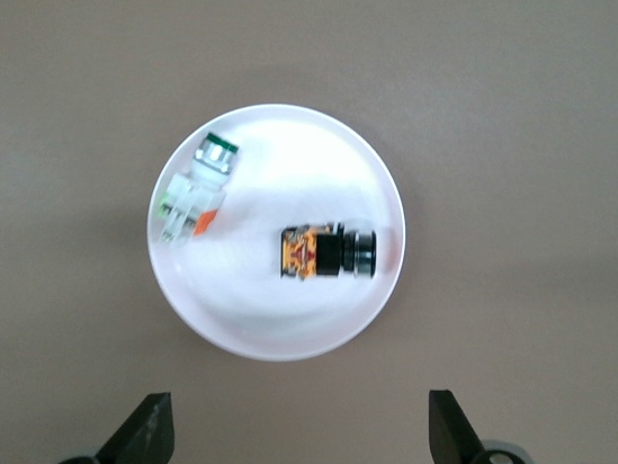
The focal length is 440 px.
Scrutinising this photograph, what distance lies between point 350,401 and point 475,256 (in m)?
0.152

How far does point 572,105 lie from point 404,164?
12.7 centimetres

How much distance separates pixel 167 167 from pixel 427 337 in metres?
0.232

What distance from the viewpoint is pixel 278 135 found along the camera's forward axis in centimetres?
31.4

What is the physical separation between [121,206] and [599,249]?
0.364 m

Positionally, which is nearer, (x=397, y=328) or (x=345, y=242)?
(x=345, y=242)

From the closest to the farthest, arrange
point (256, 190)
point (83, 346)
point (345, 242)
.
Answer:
point (345, 242) < point (256, 190) < point (83, 346)

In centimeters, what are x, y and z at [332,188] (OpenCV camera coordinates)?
(1.8, -3.2, 32.1)

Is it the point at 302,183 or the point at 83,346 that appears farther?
the point at 83,346

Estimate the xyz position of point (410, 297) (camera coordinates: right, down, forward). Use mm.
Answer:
(78, 51, 333)

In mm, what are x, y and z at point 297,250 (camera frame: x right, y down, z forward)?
(-8, 13, 304)

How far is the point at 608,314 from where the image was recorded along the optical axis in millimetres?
326

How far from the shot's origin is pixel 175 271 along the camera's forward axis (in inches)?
12.93

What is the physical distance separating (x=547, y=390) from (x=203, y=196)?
1.002ft

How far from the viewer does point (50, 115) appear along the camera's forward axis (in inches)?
12.88

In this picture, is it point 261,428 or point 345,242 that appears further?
point 261,428

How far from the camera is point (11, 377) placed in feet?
1.180

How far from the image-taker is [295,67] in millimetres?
313

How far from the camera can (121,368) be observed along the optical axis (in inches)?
13.92

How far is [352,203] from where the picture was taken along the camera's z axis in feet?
1.054

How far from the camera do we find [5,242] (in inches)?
13.51

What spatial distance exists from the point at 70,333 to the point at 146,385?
73 mm

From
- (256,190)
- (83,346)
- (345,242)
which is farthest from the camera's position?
(83,346)
